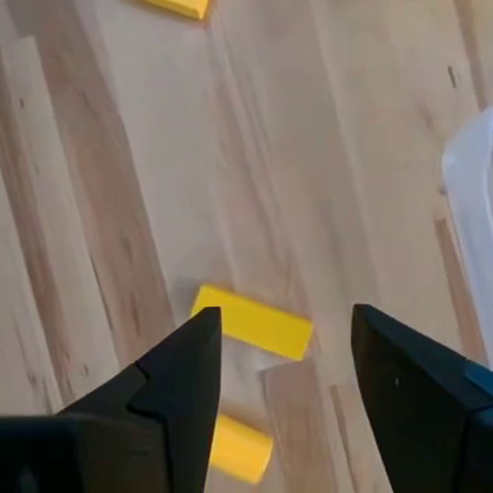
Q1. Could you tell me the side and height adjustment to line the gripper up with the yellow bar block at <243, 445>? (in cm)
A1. left: 1.4 cm; down: 15.2 cm

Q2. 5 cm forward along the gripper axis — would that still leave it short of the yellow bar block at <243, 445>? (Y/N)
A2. Y

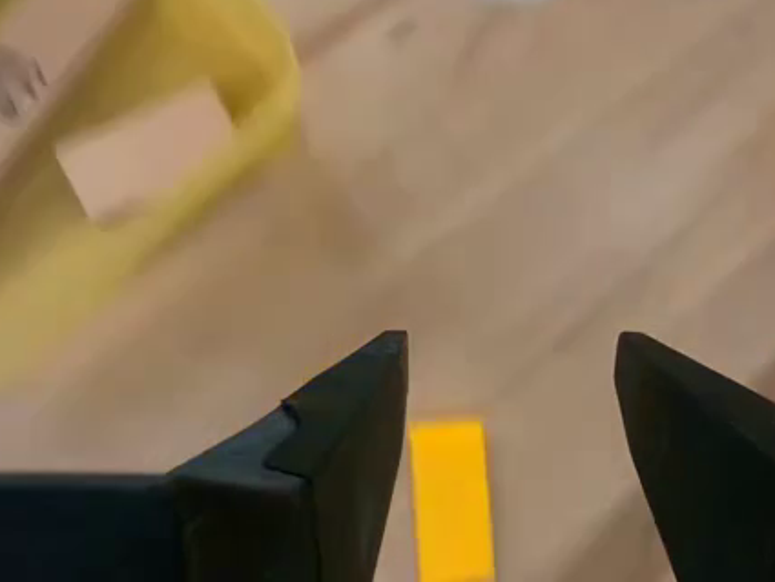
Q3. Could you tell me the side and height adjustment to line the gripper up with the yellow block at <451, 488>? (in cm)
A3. left: 1.7 cm; down: 10.9 cm

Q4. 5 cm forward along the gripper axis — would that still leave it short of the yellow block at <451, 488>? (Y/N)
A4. Y

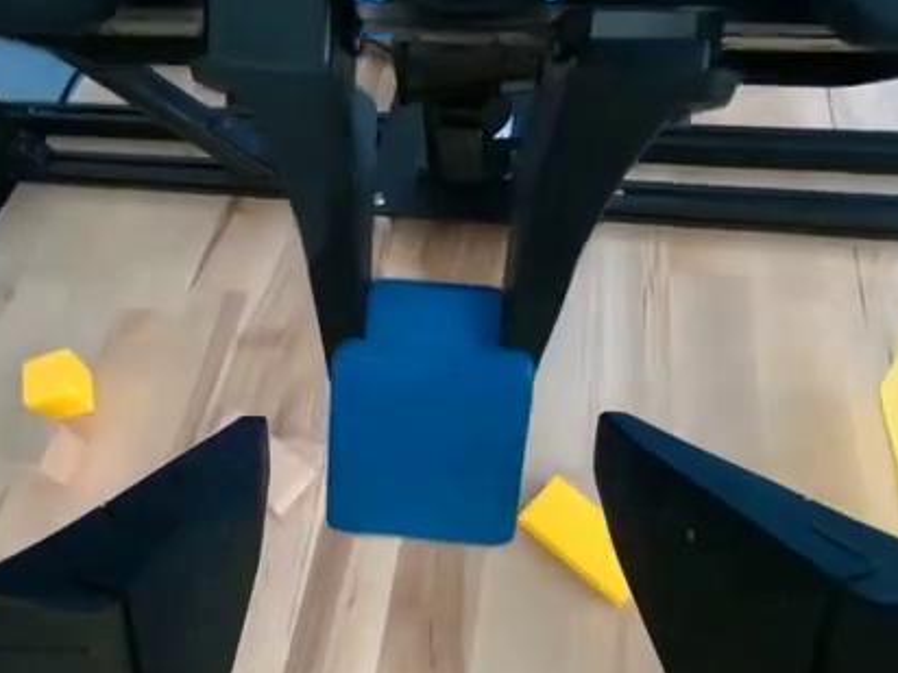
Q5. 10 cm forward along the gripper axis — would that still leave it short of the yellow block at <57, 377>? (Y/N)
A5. Y

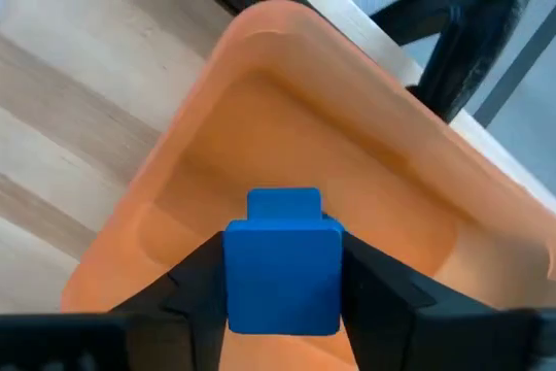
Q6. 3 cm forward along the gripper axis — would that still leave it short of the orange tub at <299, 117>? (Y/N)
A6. Y

